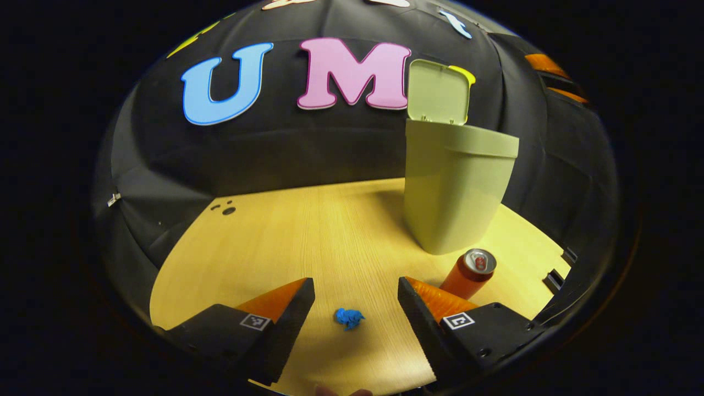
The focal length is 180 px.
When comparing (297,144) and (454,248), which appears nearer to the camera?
(454,248)

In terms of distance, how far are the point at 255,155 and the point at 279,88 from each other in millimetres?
254

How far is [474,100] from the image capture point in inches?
19.39

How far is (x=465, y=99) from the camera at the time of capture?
1.023 ft

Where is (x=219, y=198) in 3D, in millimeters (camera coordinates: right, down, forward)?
(-549, -25, 580)

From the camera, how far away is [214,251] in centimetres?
32.3

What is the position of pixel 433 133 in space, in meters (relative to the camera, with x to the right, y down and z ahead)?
(0.137, -0.133, 0.253)

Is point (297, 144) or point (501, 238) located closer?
point (501, 238)

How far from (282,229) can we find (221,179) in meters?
0.368

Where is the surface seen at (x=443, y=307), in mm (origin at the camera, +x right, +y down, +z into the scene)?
(59, 77, 85)

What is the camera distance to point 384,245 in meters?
0.363

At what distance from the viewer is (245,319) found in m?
0.061

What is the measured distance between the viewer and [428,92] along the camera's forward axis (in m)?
0.302

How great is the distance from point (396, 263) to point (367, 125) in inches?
17.68

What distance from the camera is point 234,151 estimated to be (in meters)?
0.455

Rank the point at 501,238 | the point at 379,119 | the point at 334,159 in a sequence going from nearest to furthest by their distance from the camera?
1. the point at 501,238
2. the point at 379,119
3. the point at 334,159

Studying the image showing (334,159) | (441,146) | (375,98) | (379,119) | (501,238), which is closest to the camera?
(441,146)

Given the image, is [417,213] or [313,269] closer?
[313,269]

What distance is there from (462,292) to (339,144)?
53.7cm

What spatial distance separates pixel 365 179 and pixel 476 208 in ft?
1.410

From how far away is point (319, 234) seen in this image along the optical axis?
1.311ft

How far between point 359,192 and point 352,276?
357mm

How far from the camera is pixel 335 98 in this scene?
0.417 meters
